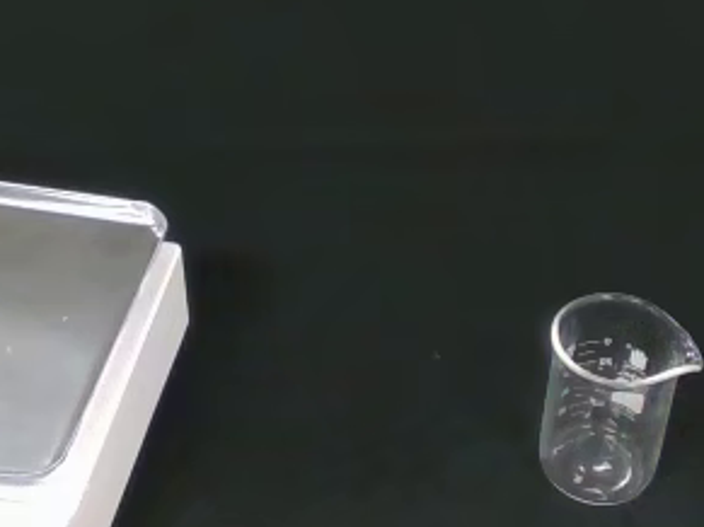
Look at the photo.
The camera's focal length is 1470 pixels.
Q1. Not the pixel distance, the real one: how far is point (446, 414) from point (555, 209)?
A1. Around 159 millimeters, point to point.

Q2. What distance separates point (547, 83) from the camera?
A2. It's roughly 857 millimeters from the lens.

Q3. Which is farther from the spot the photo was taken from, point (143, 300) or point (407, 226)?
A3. That's point (407, 226).

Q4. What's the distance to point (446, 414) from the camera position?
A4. 665 millimeters from the camera.

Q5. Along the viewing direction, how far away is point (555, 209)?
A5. Looks like 774 millimeters.

